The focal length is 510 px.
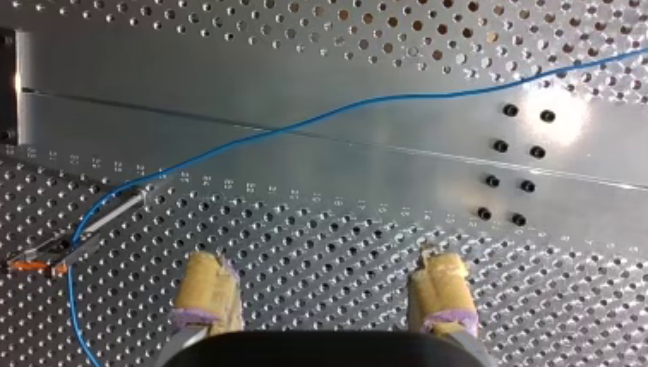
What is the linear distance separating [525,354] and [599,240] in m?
0.125

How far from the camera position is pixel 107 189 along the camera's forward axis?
468 millimetres

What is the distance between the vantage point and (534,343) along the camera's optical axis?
482mm

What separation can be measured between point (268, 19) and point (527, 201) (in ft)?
0.874

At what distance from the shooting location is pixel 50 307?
0.501 m

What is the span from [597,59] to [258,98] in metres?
0.275

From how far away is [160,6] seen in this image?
1.397ft

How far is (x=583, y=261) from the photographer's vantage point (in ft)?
1.499

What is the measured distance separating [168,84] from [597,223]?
38.6cm

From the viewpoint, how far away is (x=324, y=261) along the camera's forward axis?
0.473m

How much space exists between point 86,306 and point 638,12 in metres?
0.544

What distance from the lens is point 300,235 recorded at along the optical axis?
47.0cm

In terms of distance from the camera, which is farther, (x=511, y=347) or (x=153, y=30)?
(x=511, y=347)

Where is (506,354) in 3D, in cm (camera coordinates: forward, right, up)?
(48.4, 17.1, -16.0)

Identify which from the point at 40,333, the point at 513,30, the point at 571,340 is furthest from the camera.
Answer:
the point at 40,333

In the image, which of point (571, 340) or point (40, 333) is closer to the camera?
point (571, 340)

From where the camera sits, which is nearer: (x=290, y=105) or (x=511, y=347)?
(x=290, y=105)

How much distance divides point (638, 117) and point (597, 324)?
188mm

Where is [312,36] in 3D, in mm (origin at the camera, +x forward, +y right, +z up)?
(427, -9, 120)

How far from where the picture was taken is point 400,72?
0.427 meters

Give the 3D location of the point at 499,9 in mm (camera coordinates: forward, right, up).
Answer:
(414, 139, 137)

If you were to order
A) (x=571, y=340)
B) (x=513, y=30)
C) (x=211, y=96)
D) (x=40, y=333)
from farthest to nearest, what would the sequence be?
1. (x=40, y=333)
2. (x=571, y=340)
3. (x=211, y=96)
4. (x=513, y=30)

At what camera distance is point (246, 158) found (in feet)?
1.488
